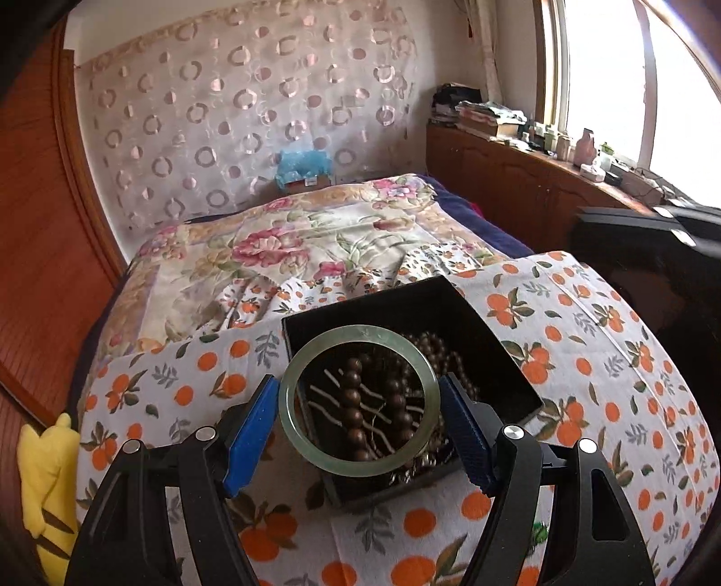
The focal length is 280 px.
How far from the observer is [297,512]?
140 millimetres

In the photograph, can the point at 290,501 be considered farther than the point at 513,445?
Yes

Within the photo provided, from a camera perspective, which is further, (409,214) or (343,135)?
(343,135)

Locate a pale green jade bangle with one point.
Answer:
(358, 399)

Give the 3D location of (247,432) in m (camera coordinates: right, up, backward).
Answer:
(-0.036, -0.040, -0.077)

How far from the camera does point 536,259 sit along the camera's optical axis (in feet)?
1.03

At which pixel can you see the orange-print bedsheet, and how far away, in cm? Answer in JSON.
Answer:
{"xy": [585, 342], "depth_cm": 21.8}

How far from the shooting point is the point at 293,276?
0.76 metres

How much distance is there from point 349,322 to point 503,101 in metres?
2.16

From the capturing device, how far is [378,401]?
0.592 ft

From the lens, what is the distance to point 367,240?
0.91 metres

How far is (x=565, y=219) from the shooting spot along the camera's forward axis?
1019mm

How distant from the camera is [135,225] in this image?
1456mm

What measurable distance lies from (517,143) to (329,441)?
1732 millimetres

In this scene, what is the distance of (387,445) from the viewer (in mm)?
155

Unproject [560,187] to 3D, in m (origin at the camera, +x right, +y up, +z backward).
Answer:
(0.960, 0.571, -0.976)

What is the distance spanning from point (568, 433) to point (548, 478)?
6.18 inches

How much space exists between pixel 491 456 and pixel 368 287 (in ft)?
1.95

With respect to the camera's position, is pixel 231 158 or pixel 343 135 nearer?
pixel 231 158
